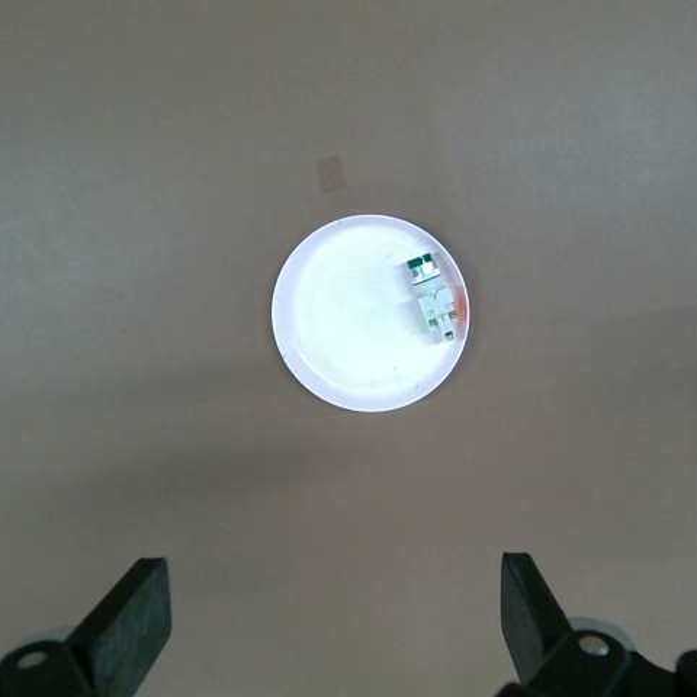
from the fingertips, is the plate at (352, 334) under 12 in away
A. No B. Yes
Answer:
A
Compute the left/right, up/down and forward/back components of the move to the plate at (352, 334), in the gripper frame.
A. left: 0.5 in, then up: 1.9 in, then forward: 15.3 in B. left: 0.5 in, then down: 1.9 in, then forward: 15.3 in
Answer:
A
